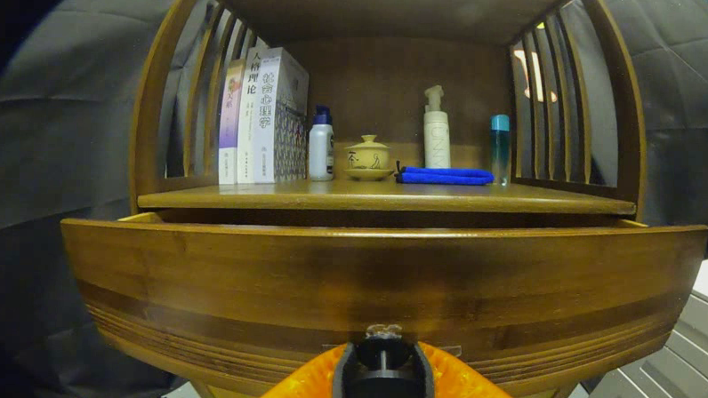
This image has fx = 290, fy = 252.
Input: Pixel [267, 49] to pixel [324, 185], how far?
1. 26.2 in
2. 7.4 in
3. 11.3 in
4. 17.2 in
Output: 3. 11.3 in
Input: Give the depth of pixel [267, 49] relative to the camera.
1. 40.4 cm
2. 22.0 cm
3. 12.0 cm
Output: 1. 40.4 cm
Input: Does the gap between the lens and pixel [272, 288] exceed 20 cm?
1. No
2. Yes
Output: 1. No
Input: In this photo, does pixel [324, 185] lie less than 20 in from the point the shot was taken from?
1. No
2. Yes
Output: 2. Yes
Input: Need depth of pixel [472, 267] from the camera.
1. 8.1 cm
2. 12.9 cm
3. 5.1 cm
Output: 2. 12.9 cm
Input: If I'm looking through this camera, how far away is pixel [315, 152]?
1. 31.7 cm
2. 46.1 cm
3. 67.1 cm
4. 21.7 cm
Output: 2. 46.1 cm
